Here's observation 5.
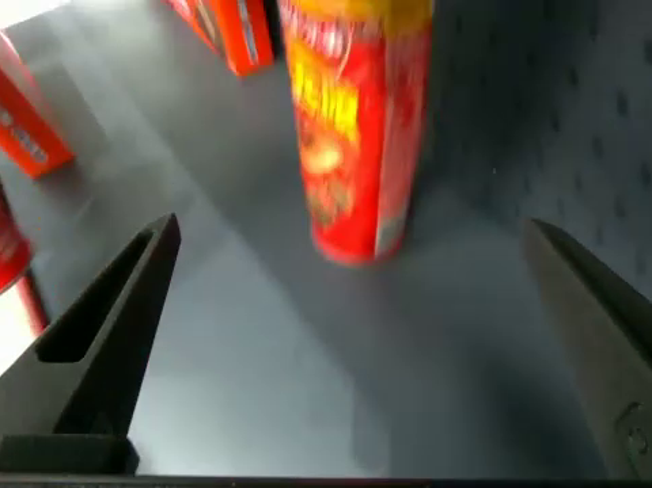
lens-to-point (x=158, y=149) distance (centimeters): 40
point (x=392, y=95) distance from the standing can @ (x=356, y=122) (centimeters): 2
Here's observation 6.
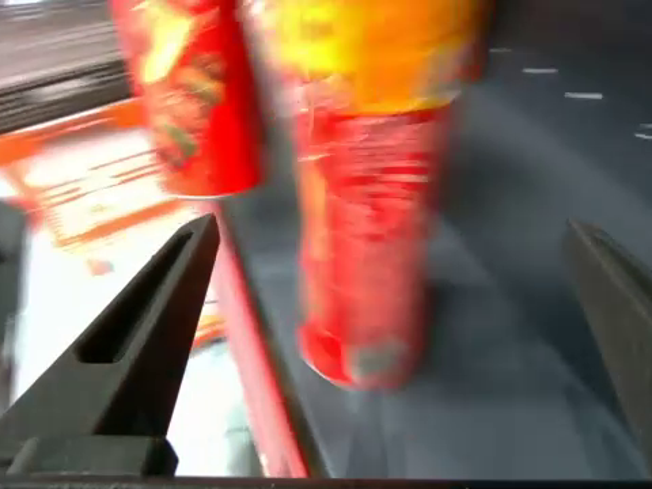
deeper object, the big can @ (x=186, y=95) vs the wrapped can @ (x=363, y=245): big can
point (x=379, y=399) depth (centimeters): 24
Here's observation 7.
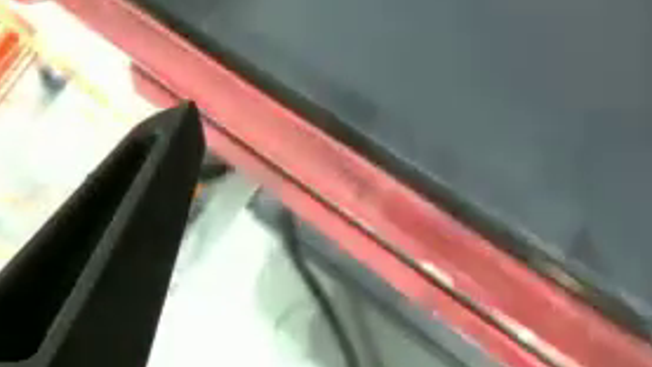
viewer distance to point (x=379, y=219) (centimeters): 37
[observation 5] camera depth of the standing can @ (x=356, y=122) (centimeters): 22
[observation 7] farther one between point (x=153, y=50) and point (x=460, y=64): point (x=153, y=50)
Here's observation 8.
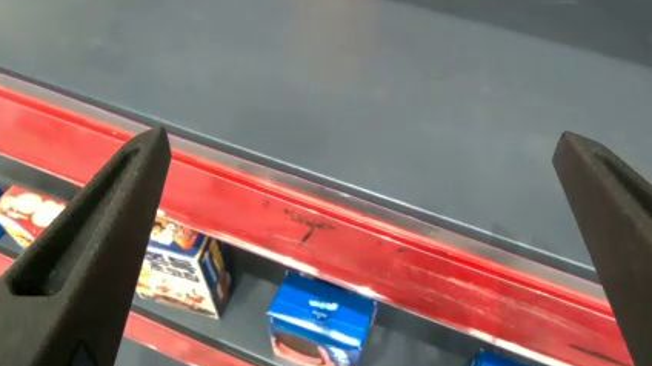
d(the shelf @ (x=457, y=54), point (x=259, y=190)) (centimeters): 14
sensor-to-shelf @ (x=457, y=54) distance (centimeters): 29
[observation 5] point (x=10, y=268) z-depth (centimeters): 25
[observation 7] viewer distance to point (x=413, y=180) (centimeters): 35
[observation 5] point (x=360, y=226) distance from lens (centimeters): 28
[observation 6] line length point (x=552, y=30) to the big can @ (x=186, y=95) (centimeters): 30
